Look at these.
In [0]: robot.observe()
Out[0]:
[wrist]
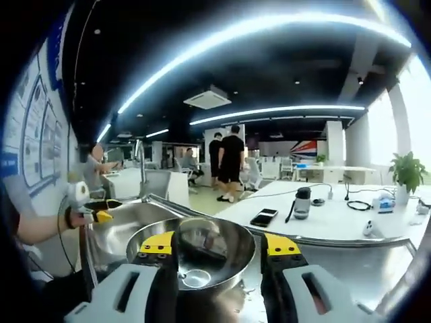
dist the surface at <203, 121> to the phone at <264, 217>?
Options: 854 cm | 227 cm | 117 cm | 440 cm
440 cm
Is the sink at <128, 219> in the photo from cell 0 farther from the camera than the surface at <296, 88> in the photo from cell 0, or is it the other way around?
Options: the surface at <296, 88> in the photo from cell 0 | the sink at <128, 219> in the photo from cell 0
the surface at <296, 88> in the photo from cell 0
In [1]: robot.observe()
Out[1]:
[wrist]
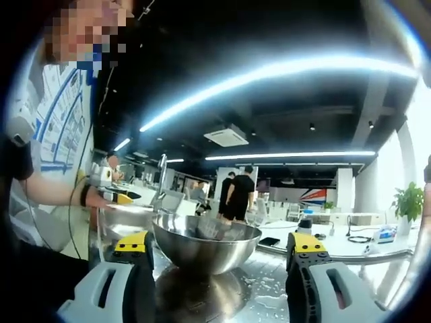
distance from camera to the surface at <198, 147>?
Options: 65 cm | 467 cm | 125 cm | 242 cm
467 cm
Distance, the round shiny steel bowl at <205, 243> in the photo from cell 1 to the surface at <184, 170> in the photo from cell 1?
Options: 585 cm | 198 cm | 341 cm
585 cm
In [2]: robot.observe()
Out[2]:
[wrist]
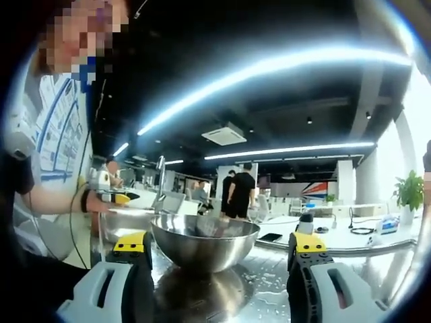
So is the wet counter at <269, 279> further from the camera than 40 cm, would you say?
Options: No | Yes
No
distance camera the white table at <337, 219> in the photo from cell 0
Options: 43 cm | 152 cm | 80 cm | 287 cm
43 cm
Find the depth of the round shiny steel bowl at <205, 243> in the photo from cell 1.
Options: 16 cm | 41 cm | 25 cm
16 cm
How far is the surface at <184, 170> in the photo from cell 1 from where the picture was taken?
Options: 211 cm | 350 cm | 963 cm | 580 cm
580 cm
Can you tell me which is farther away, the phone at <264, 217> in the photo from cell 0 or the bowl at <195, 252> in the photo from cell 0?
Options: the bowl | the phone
the phone
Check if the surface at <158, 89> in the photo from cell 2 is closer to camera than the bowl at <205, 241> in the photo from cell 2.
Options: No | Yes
No
